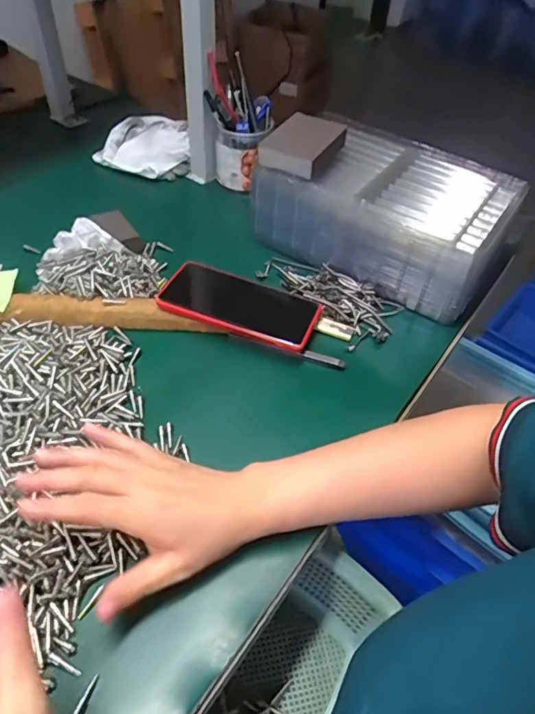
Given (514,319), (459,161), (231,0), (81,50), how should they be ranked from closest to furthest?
(459,161) < (514,319) < (81,50) < (231,0)

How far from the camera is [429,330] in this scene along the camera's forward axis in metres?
0.552

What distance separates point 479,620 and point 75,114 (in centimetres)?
89.6

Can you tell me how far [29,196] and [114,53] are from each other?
49.77 inches

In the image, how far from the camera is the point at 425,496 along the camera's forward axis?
374 millimetres

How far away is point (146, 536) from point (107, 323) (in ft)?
0.853

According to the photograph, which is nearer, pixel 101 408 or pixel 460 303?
pixel 101 408

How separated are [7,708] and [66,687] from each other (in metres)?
0.086

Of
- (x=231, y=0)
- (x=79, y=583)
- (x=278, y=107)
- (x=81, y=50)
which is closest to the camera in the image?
(x=79, y=583)

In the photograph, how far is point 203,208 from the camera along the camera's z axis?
0.718 metres

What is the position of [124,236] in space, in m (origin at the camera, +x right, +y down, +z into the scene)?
(-0.174, -0.146, 0.612)

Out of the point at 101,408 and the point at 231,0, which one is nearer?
the point at 101,408

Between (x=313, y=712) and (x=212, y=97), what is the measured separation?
663mm

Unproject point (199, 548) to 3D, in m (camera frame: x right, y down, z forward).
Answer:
(-0.046, 0.131, 0.345)

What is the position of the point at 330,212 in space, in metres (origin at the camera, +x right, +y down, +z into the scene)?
(0.070, -0.158, 0.551)

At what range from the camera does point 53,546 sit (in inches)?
14.22

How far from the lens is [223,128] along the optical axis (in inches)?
25.64

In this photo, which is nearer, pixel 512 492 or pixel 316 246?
pixel 512 492

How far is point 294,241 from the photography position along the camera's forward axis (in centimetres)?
60.1

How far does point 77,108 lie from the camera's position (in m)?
0.849

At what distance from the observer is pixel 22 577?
34.7cm

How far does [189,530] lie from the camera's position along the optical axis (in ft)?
1.124

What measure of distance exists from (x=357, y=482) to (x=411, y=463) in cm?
4.3
